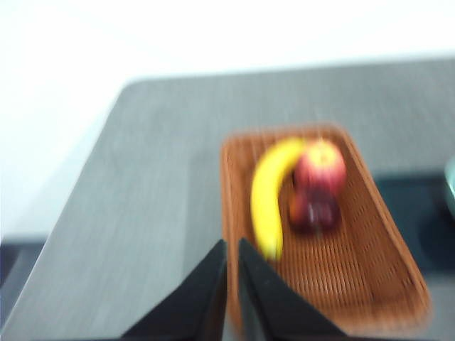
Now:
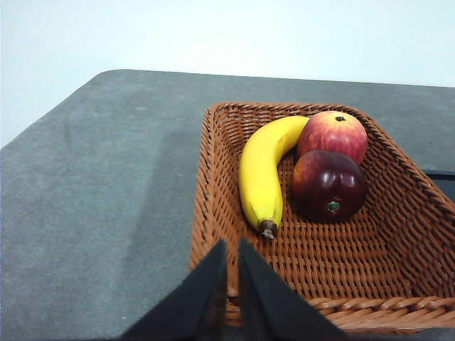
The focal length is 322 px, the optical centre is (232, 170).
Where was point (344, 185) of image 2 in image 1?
[322, 220]
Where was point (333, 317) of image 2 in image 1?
hidden
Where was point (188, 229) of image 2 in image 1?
hidden
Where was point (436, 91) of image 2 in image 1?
[428, 68]
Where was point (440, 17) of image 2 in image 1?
out of view
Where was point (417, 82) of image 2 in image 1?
[410, 59]
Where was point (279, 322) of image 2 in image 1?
on the gripper
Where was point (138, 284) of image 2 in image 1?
hidden
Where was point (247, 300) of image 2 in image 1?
on the gripper
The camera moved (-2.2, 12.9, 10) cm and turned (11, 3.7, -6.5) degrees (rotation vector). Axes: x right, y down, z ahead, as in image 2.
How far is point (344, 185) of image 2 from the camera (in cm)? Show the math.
In image 1: (322, 220)
Lens distortion: small
Without the rotation = (322, 220) rotated by (-11, -3.7, 6.5) degrees = (294, 294)
Parallax in y = 294 - 185 = 109 px
Pixels from centre = 294 - 170 = 124 px
Depth = (focal length * move down - pixels from centre * move ahead) / parallax = (322 * 12.9 - 124 * 10) / 109 = (4153.8 - 1240) / 109 = 2913.8 / 109 = 26.7 cm
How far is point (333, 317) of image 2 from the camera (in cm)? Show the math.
In image 1: hidden, so can't triangulate
Estimated depth ≈ 16.4 cm
